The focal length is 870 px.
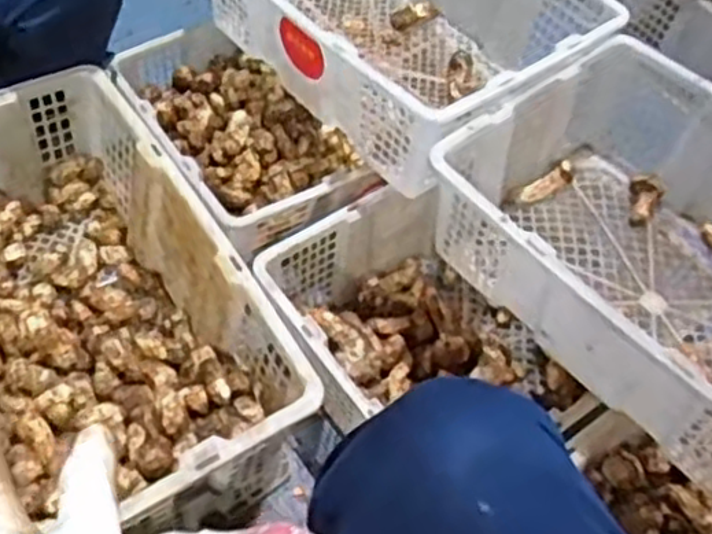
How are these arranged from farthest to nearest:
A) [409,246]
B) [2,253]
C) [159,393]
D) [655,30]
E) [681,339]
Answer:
[655,30]
[409,246]
[681,339]
[2,253]
[159,393]

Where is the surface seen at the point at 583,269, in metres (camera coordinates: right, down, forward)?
(0.266, 0.000, 1.063)

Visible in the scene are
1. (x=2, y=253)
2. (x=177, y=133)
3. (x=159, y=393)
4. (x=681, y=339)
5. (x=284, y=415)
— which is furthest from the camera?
(x=177, y=133)

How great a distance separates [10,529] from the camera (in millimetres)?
393

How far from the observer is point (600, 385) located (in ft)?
3.095

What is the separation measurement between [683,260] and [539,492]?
2.037ft

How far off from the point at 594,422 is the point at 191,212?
483mm

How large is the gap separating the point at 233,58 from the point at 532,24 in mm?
429

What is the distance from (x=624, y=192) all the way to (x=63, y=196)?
696mm

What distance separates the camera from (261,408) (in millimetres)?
809

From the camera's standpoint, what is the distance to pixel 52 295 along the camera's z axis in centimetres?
87.7

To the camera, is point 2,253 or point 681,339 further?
point 681,339

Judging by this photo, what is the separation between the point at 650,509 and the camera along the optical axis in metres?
0.975

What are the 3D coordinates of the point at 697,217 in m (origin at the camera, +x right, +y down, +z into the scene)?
(0.417, -0.065, 1.116)

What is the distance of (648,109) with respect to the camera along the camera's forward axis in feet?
3.607

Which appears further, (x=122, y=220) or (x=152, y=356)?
(x=122, y=220)

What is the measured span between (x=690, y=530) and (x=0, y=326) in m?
0.734

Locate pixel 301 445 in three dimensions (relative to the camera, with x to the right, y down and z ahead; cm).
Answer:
(-6.9, 20.9, 105.1)

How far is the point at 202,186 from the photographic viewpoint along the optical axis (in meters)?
1.045

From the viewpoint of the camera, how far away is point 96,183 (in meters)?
0.994

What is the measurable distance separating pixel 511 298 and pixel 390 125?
241mm

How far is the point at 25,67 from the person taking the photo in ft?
3.190

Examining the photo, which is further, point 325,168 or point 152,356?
point 325,168
